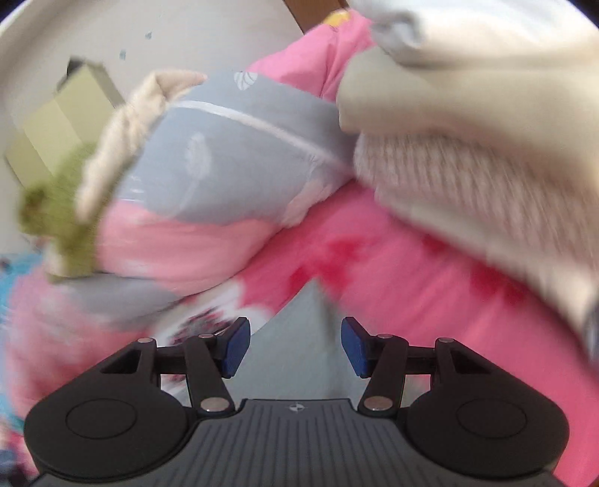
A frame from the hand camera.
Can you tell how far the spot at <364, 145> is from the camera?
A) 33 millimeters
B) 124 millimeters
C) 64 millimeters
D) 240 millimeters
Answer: D
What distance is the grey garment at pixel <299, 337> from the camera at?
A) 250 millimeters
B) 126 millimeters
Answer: A
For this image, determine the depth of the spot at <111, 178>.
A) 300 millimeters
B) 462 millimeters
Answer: A
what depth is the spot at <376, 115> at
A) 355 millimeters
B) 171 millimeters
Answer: B
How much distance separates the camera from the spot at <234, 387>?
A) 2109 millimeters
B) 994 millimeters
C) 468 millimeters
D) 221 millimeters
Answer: D
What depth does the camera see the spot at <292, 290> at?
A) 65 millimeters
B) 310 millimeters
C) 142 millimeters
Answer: B
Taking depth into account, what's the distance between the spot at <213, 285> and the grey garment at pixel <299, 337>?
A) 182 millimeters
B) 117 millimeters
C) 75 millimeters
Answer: A
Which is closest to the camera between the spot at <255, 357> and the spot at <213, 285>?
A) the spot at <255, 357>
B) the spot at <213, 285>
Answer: A
